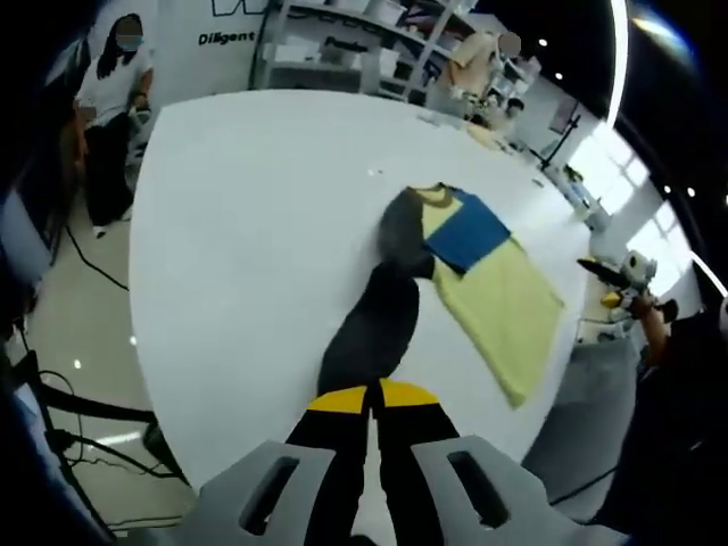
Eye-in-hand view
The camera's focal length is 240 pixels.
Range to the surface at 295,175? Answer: 38.5 cm
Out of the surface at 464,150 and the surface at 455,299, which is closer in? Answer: the surface at 455,299
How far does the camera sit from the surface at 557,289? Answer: 51.0 cm
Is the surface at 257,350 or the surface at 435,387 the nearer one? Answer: the surface at 257,350
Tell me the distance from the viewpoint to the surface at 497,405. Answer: 26.9 cm
